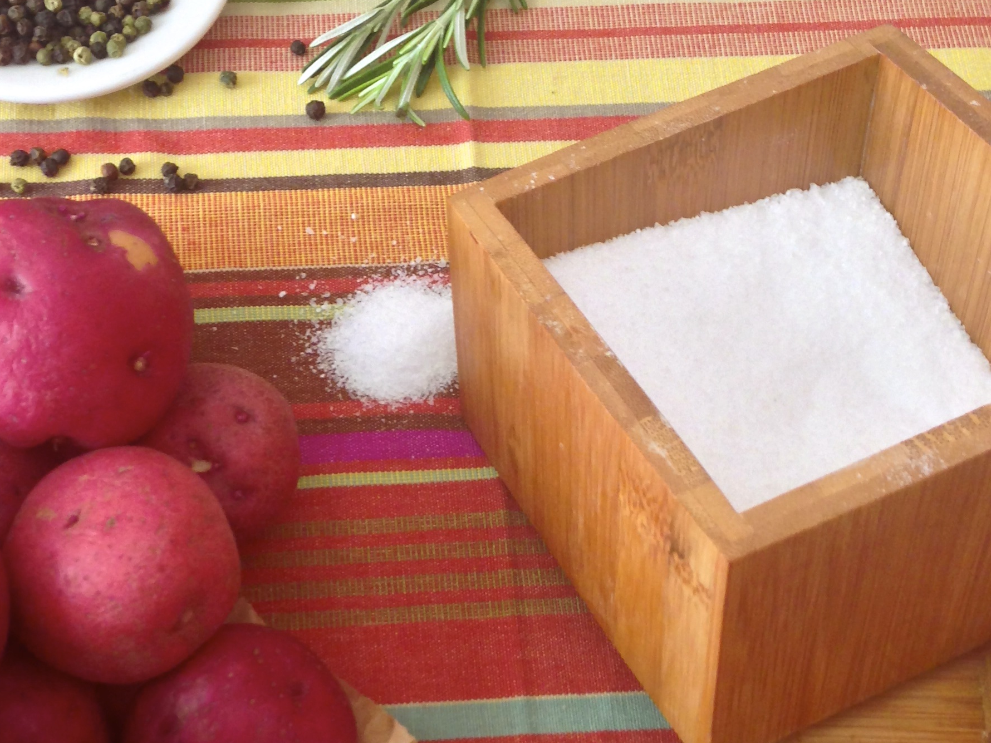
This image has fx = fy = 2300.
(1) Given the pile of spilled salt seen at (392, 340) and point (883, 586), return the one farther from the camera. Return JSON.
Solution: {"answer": "pile of spilled salt seen at (392, 340)"}
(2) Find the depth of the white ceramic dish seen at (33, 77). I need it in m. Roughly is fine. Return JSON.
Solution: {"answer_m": 0.60}
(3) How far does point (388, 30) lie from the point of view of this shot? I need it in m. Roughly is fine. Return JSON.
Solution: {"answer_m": 0.63}
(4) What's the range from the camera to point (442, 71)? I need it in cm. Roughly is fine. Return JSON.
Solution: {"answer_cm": 60}
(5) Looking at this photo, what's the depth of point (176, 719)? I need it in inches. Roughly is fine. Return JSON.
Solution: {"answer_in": 19}
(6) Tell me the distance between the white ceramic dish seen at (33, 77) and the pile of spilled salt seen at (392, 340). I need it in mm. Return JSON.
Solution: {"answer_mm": 123}
